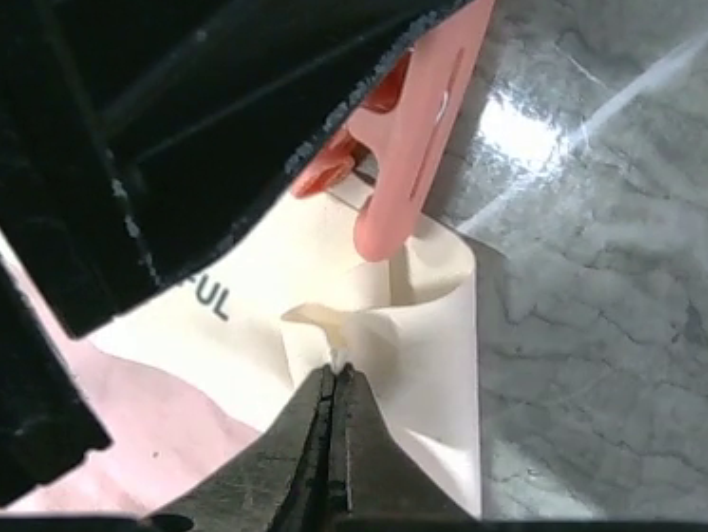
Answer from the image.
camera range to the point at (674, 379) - 13 cm
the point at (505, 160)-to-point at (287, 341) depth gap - 4 cm
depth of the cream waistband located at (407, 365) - 15 cm
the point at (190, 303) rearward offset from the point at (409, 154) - 6 cm
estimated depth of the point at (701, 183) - 12 cm
